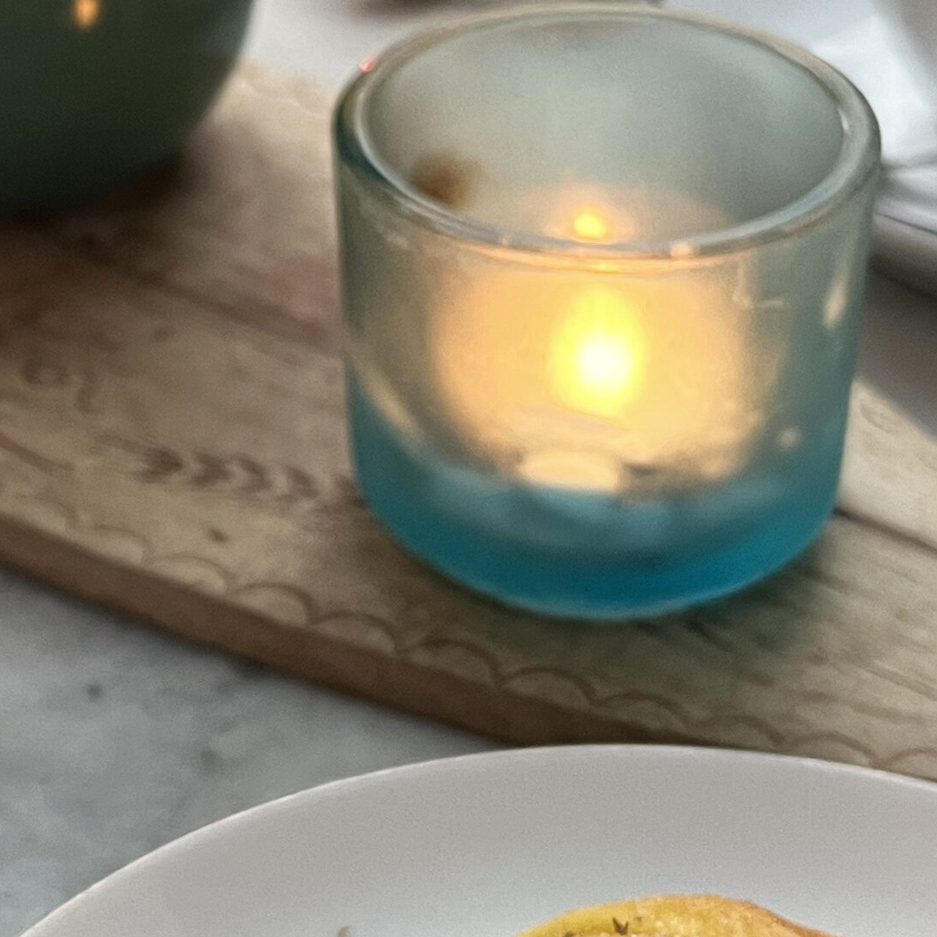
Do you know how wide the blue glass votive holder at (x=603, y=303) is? approximately 2.8 in
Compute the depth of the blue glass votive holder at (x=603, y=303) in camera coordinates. approximately 17.7 in
